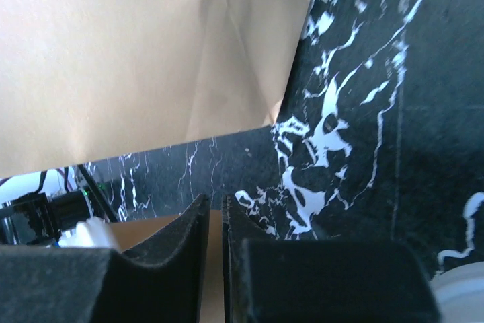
[request] Where does the cup @ (x=481, y=296) sit laterally compared with the fingertips? Tell me briefly.
[reply] Should be 0.087 metres right.
[request] Where does the bag @ (x=78, y=81) sit laterally compared with the fingertips? Tell me briefly.
[reply] Should be 0.052 metres left.
[request] In gripper-forward terms, how far away is the bag @ (x=78, y=81) from the tips? Answer in a sentence.
[reply] The bag @ (x=78, y=81) is 0.019 metres ahead.
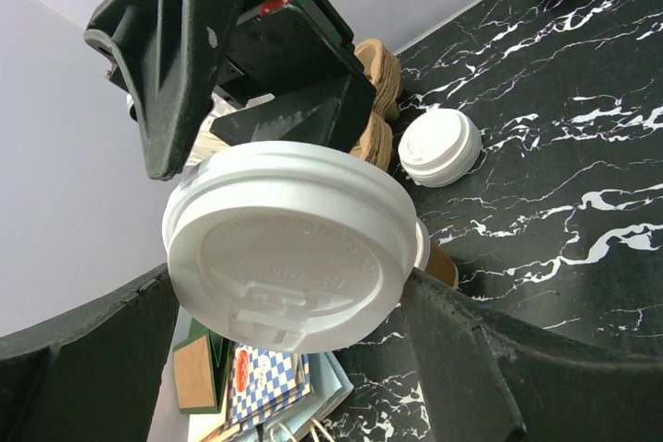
[request] Where does the lid @ (x=291, y=244) sit laterally compared with the fingertips? Tell me briefly.
[reply] Should be 0.001 metres right.
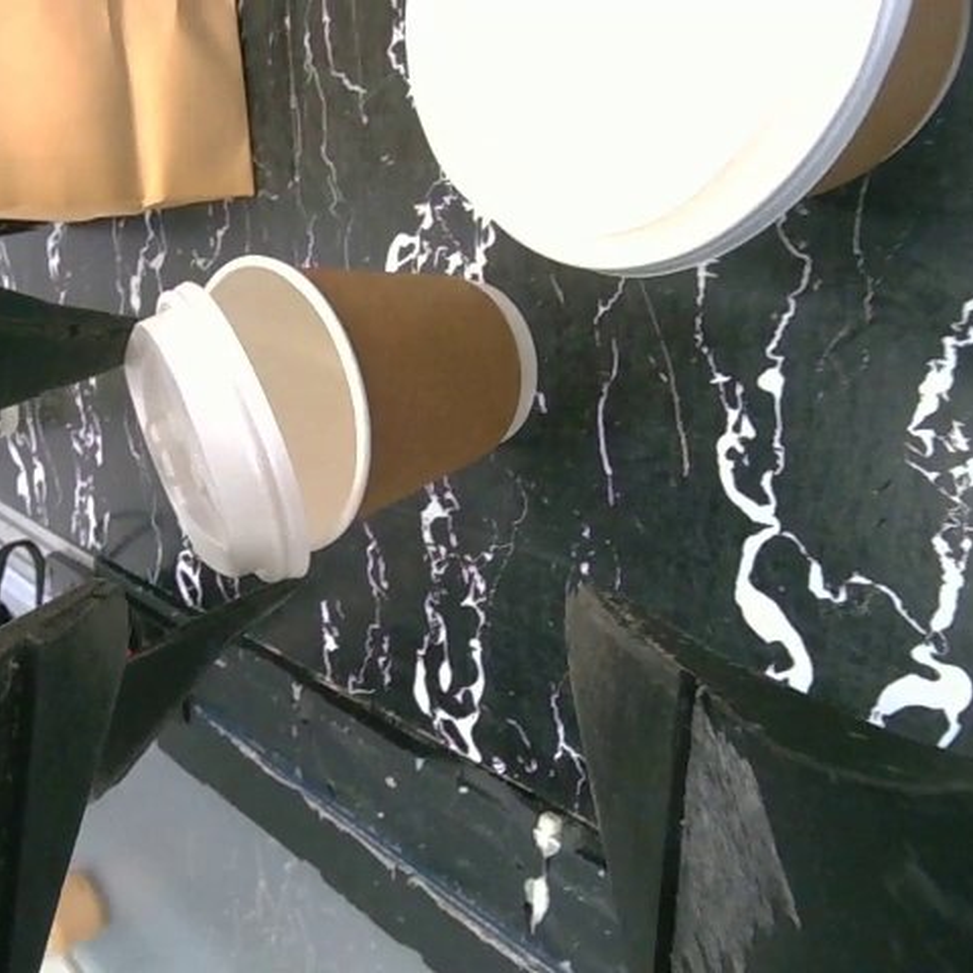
[request] Where does the small tan-brown paper cup @ (x=428, y=386) sit laterally compared with the fingertips? Tell me briefly.
[reply] Should be 0.022 metres right.
